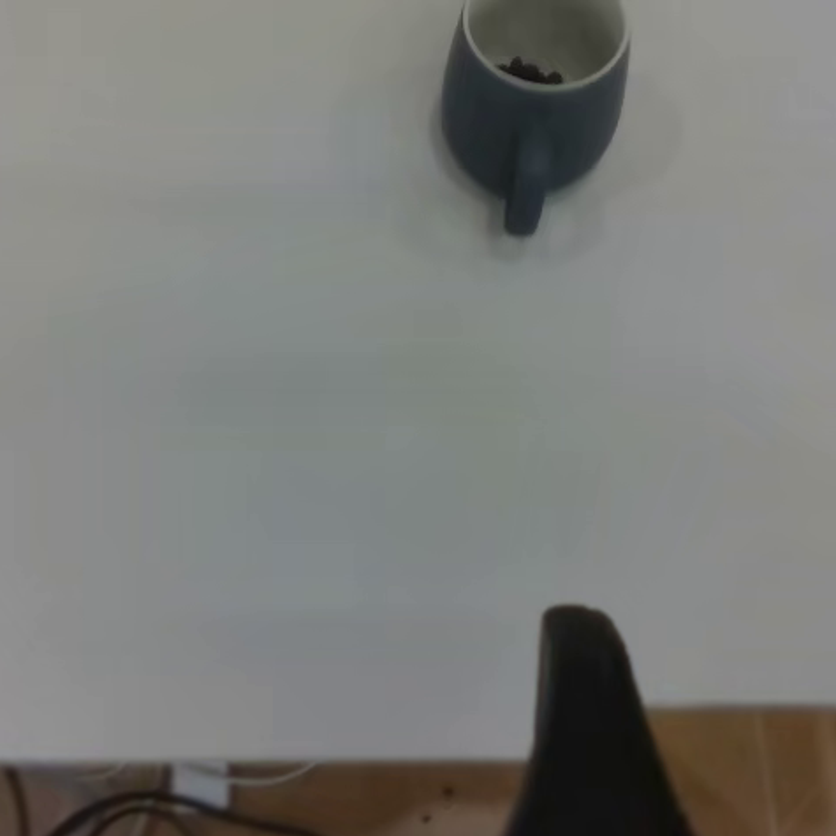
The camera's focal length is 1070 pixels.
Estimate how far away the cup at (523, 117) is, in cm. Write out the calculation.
True size ≈ 8.5 cm
Edges: (442, 117), (618, 117)
Size in pixels = 618 − 442 = 176 px
Distance from the camera = focal length × true size / size in pixels = 1070 × 8.5 / 176 = 51.7 cm
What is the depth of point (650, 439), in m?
0.50
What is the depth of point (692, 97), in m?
0.56
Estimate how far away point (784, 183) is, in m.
0.55
